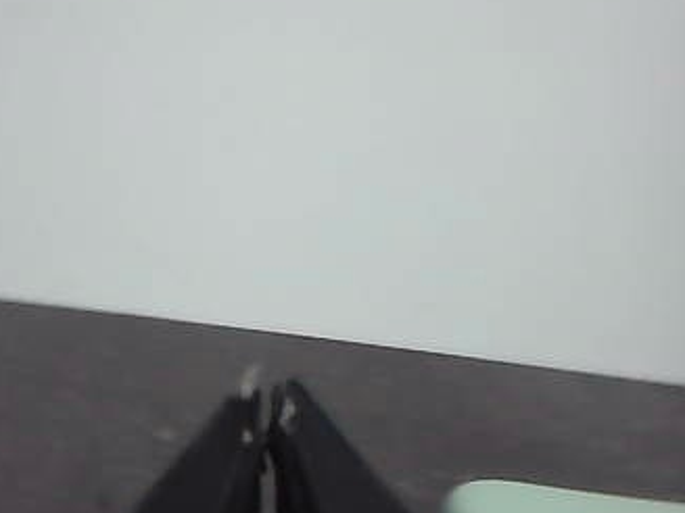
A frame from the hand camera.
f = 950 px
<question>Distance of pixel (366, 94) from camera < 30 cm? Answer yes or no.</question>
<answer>No</answer>
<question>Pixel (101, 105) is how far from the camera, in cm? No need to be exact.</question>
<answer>70 cm</answer>
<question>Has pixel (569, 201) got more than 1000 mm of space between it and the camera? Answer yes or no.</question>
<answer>No</answer>
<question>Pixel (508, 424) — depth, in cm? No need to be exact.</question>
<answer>68 cm</answer>
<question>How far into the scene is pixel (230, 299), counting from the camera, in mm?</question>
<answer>760 mm</answer>
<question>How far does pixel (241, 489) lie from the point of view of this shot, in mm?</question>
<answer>94 mm</answer>
